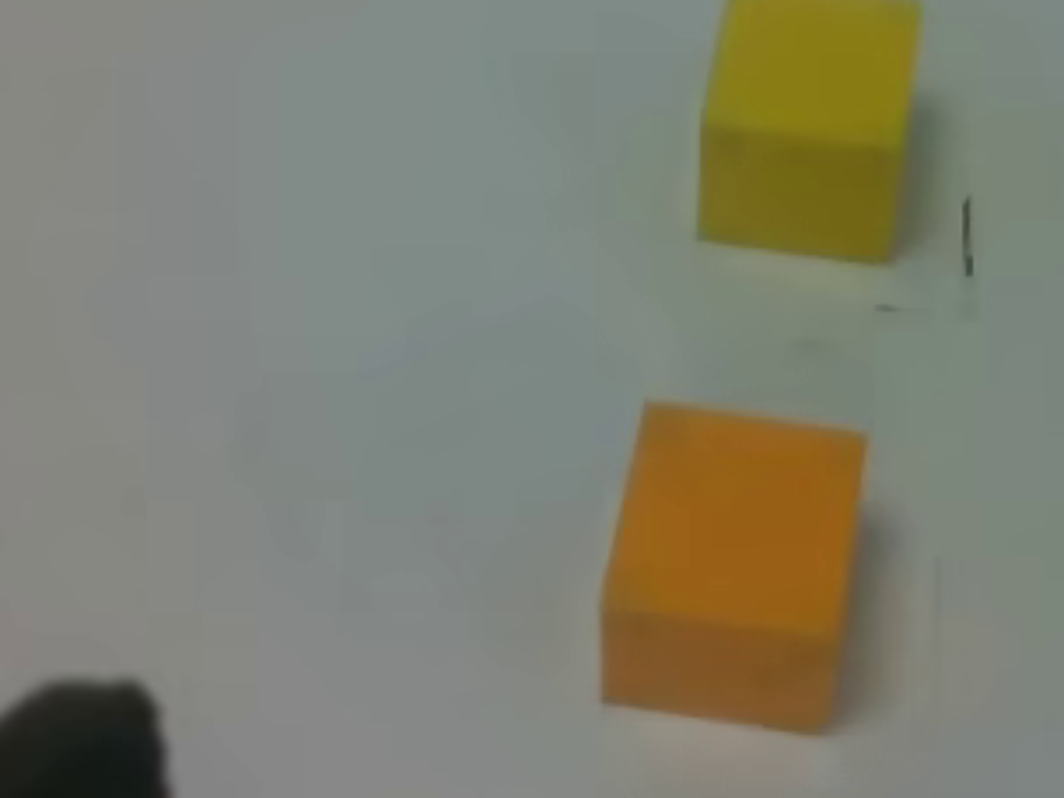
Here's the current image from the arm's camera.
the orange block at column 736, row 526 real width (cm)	4
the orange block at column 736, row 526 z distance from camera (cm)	37
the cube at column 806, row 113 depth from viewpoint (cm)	42
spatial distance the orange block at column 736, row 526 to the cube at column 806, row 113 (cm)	9
